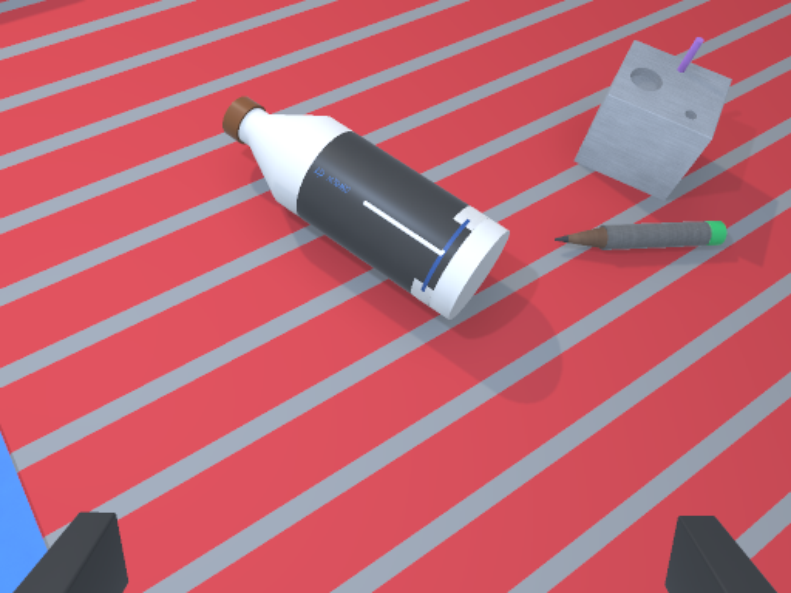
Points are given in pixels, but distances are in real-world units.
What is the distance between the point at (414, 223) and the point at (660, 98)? 0.211 metres
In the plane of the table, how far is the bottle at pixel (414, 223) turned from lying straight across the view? 36 degrees
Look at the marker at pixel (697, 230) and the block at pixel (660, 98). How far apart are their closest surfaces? 0.028 metres
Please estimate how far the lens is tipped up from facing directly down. 29 degrees
